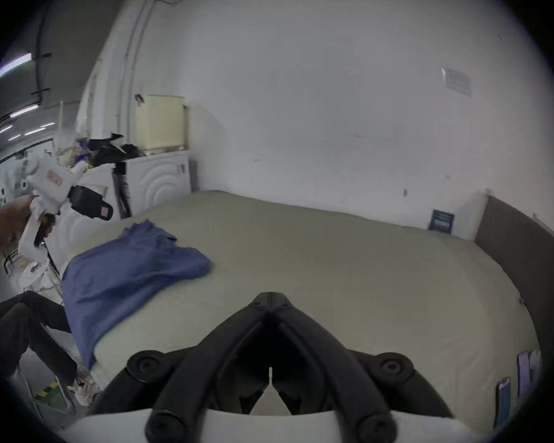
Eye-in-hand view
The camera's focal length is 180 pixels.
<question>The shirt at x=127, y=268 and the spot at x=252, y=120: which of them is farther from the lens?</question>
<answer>Looks like the spot at x=252, y=120.</answer>
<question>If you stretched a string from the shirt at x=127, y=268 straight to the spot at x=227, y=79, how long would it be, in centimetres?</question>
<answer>I get 138.3 cm.</answer>
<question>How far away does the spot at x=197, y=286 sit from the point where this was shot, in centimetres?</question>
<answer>That's 42.6 cm.</answer>
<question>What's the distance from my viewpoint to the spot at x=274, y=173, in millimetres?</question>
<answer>The depth is 1146 mm.</answer>
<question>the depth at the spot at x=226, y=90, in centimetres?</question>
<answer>106.4 cm.</answer>
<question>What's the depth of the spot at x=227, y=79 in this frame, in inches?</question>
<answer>The depth is 40.4 in.</answer>
